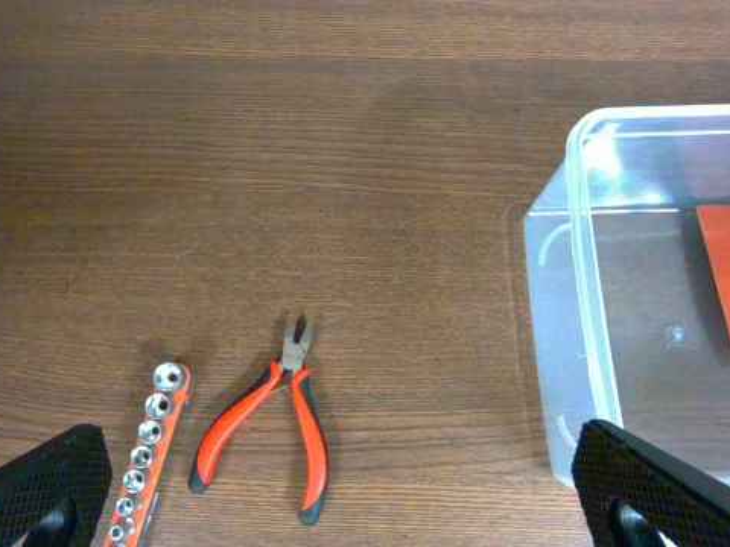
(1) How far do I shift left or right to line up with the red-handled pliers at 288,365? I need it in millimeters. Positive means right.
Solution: -32
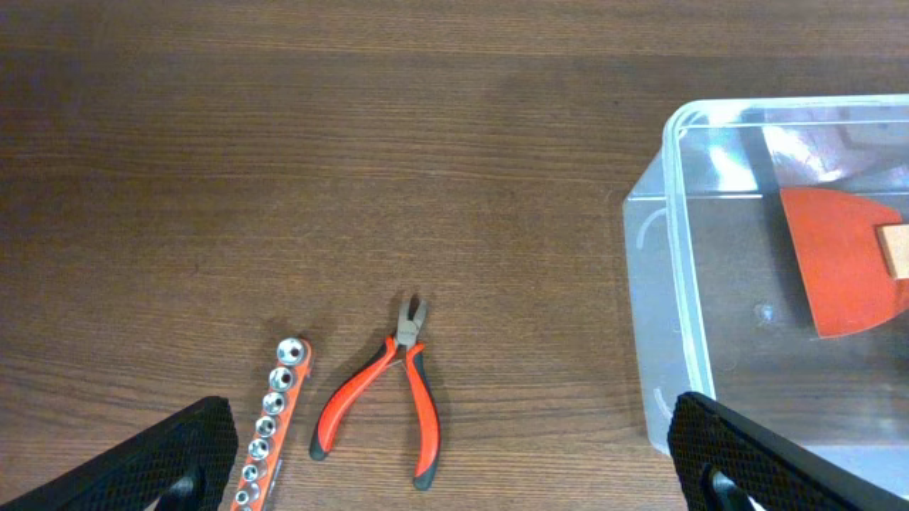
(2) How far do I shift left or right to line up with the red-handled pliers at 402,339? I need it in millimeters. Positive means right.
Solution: -32
